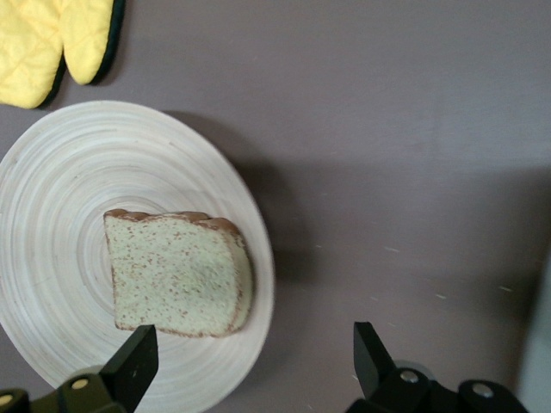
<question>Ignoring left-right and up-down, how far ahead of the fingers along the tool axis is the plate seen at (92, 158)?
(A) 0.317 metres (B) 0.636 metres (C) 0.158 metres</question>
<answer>(C)</answer>
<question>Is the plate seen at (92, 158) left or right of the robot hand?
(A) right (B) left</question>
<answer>(B)</answer>
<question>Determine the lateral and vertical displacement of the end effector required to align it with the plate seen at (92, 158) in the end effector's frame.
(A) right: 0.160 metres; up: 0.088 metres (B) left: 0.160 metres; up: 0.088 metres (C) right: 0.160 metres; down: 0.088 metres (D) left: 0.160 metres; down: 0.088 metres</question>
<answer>(B)</answer>
